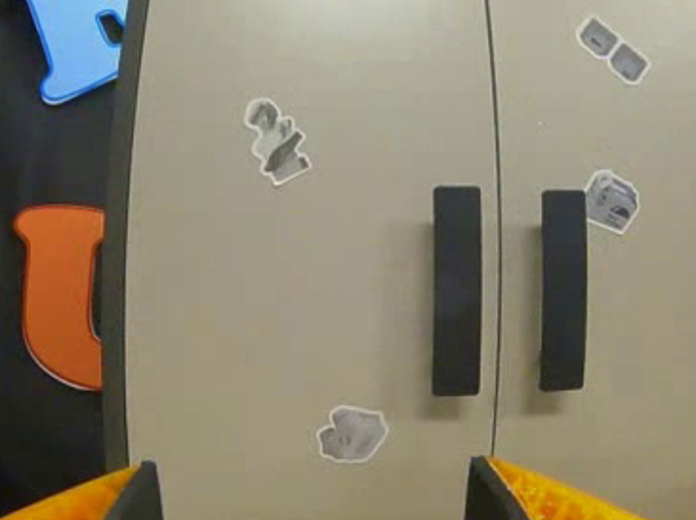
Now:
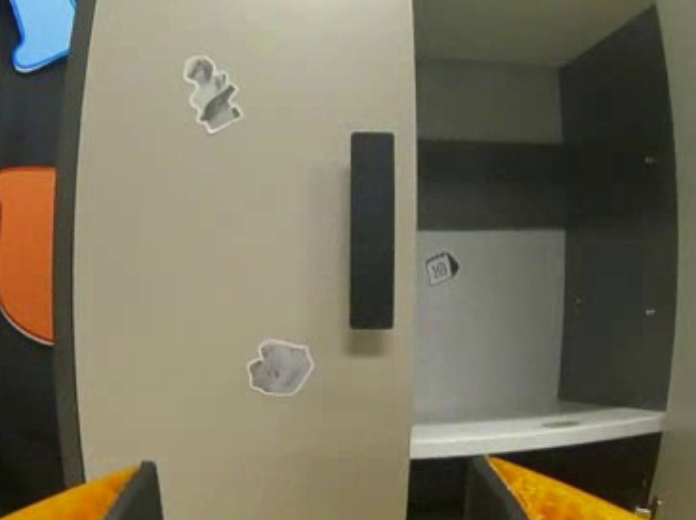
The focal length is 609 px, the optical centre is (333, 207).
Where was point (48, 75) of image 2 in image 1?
[81, 109]
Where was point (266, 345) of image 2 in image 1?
[337, 411]
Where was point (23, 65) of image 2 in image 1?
[52, 97]
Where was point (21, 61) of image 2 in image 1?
[49, 93]
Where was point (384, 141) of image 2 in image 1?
[469, 197]
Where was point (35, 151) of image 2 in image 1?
[65, 189]
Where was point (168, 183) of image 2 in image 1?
[229, 237]
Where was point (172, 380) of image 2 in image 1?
[234, 447]
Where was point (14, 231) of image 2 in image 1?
[43, 272]
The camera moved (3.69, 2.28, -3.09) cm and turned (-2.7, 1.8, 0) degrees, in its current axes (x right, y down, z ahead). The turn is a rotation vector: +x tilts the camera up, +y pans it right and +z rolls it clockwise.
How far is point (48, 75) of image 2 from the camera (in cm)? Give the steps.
In image 1: (81, 109)
Lens distortion: too large to triangulate
Depth ≈ 90.1 cm
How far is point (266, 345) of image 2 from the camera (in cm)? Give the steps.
In image 1: (337, 411)
Lens distortion: too large to triangulate
Depth ≈ 41.3 cm
